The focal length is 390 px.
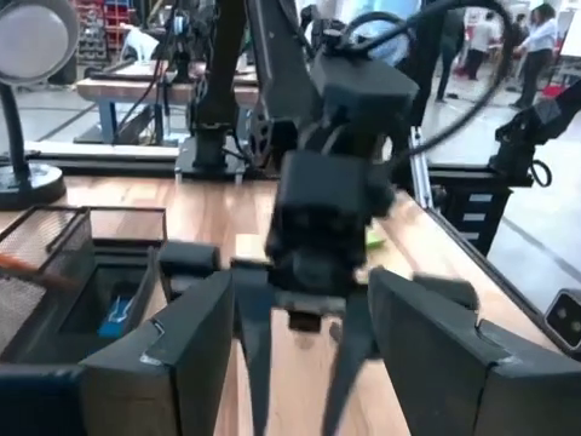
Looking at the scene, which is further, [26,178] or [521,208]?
[521,208]

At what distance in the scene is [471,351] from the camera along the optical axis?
2.54 inches

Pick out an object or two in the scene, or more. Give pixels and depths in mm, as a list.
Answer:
- small blue block [116,317]: 370 mm
- orange pencil [6,259]: 267 mm

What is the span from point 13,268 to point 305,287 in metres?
0.22

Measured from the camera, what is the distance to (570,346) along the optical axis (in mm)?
388

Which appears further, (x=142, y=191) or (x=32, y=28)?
(x=142, y=191)

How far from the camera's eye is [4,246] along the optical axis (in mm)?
310

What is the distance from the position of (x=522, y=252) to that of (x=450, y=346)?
2704mm

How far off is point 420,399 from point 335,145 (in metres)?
0.19

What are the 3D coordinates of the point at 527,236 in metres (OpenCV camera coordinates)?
(1.525, 0.121, 2.582)

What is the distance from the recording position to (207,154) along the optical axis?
726 millimetres

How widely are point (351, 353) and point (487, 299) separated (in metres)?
0.33

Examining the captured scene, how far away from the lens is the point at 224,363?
0.09 m

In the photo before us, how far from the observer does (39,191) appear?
0.58 m

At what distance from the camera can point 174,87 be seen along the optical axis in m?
1.70

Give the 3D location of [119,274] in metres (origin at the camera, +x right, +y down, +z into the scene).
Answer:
(-0.178, 0.058, 0.398)

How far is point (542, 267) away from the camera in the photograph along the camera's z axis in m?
2.27
